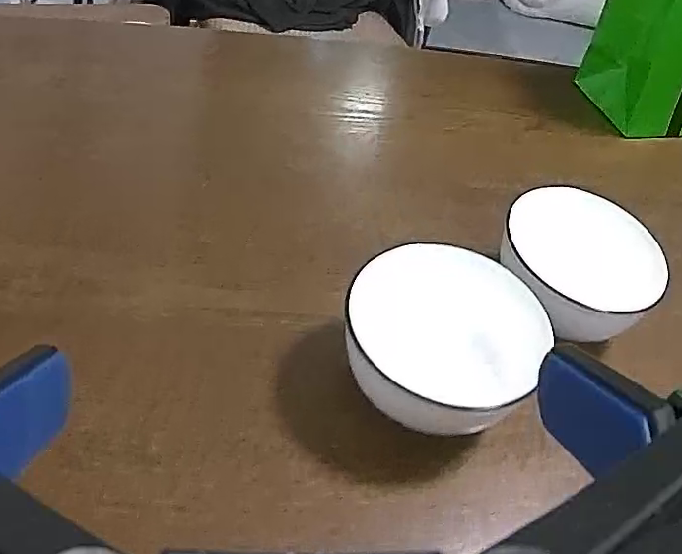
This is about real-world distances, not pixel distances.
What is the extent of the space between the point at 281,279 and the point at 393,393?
14.2 cm

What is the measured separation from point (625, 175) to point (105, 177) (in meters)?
0.458

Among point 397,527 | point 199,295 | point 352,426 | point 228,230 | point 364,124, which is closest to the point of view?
point 397,527

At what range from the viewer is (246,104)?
2.006ft

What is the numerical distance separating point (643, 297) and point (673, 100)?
1.080 feet

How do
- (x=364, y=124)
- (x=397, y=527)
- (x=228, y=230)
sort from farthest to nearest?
1. (x=364, y=124)
2. (x=228, y=230)
3. (x=397, y=527)

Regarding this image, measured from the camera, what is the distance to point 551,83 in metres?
0.749

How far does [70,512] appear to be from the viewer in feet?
1.104

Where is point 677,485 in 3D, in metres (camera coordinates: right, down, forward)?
(0.039, 0.025, 0.077)

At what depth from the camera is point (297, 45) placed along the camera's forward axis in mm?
701

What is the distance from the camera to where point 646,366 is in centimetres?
48.0

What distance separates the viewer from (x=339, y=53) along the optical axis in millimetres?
707

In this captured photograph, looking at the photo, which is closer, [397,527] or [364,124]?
[397,527]

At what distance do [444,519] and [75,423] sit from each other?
0.202m

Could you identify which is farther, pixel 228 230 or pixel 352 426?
pixel 228 230

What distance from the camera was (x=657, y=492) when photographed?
7.6 centimetres

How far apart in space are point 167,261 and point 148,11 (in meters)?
0.958

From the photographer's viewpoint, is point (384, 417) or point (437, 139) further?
point (437, 139)

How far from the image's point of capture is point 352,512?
1.218 feet

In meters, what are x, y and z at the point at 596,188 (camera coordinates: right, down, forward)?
(0.227, -0.073, 0.622)

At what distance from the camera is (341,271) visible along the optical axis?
1.621 ft

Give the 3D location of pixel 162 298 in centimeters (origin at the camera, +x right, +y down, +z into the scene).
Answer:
(-11.0, 1.4, 44.7)

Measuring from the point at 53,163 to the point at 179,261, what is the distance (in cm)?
13.7
